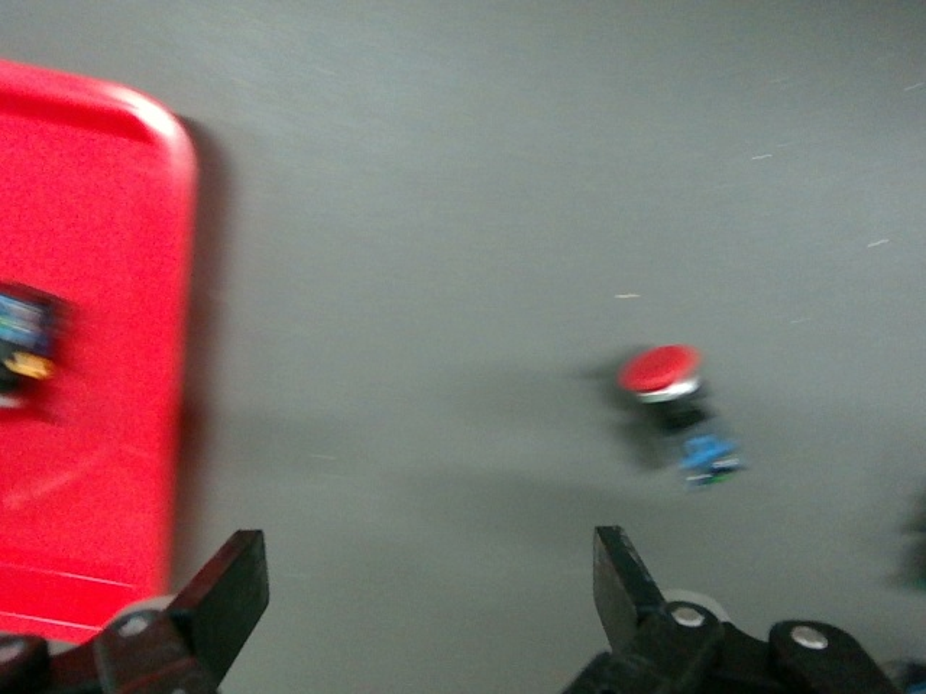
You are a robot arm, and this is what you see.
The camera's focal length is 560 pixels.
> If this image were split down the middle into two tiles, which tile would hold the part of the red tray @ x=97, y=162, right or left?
left
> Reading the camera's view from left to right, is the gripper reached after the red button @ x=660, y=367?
no
